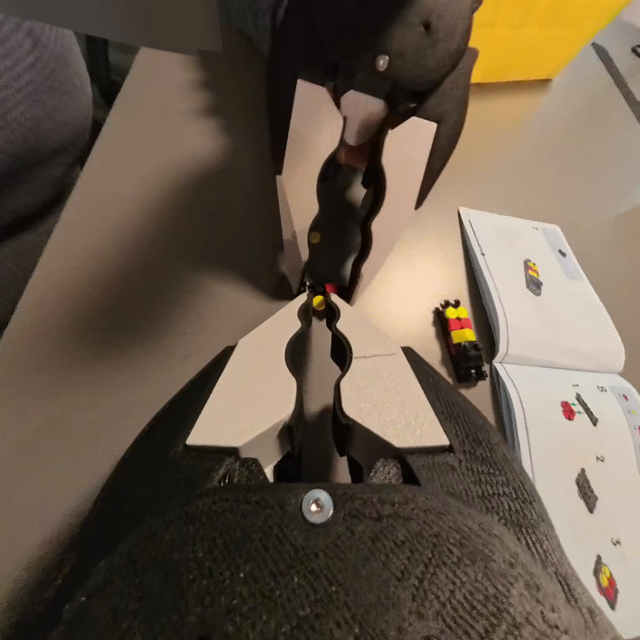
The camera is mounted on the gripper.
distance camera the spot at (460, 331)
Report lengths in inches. 6.7
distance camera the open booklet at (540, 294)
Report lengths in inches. 7.7
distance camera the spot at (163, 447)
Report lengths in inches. 2.5
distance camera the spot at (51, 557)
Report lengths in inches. 4.2
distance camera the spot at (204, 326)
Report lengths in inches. 5.9
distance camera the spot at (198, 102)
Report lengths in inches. 8.3
